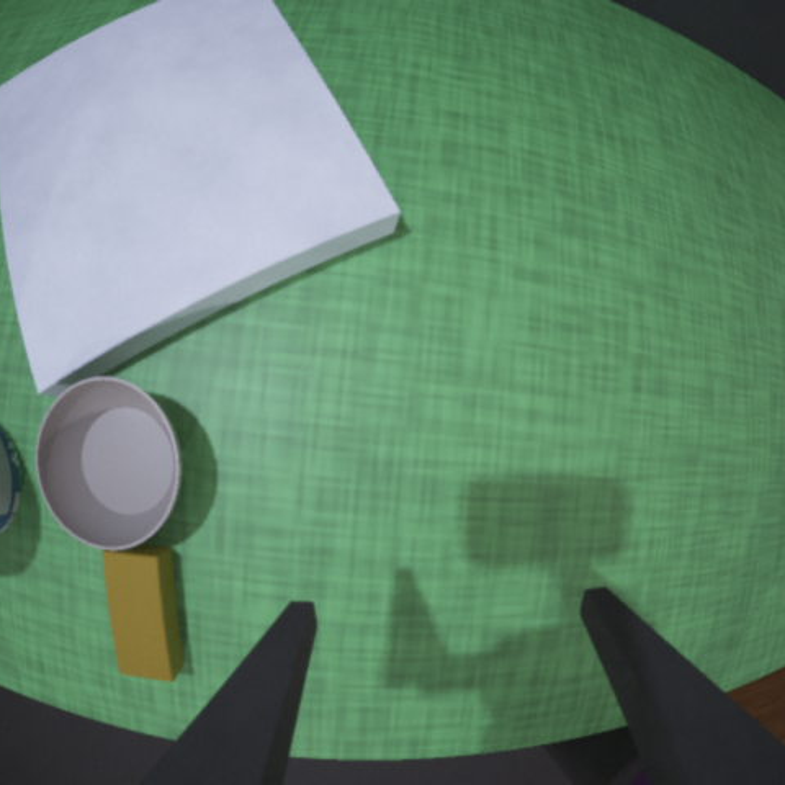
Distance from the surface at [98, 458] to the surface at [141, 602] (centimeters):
7.9
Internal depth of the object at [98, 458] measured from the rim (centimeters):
2.8
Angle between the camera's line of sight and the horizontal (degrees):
81
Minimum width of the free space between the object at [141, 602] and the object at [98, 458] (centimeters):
0.7
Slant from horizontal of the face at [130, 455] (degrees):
0
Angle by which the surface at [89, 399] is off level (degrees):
66
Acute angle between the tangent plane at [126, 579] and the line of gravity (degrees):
90
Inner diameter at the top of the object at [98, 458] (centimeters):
8.0
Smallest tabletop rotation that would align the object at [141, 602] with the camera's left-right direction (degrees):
89
